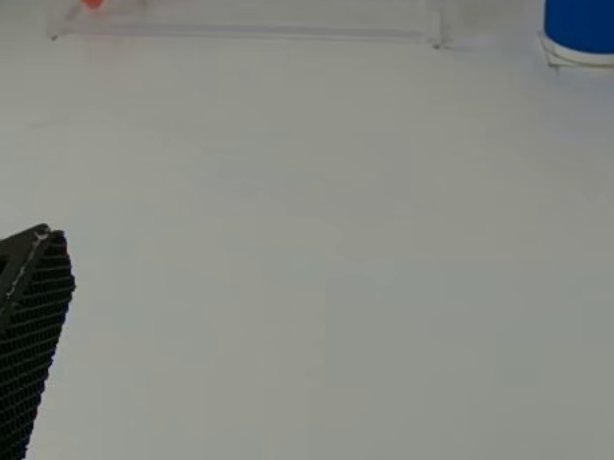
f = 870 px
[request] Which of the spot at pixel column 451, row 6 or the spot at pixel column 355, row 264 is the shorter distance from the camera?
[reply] the spot at pixel column 355, row 264
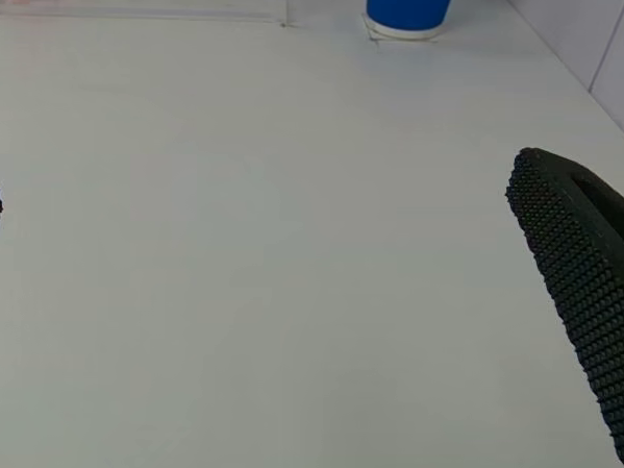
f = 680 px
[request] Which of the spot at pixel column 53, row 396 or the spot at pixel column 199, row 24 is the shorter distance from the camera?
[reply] the spot at pixel column 53, row 396
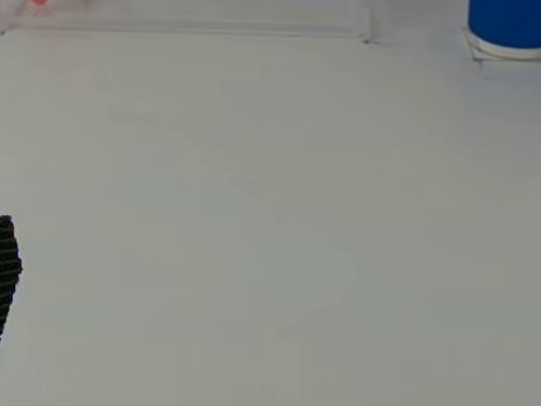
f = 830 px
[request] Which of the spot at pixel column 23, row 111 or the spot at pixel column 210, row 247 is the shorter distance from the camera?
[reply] the spot at pixel column 210, row 247
